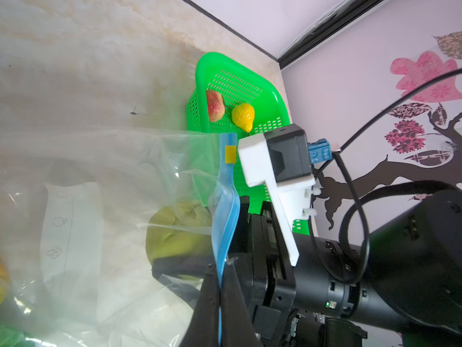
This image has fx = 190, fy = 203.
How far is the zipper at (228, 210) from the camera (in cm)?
10.3
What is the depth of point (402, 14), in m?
0.53
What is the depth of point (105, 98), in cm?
28.8
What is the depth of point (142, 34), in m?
0.36
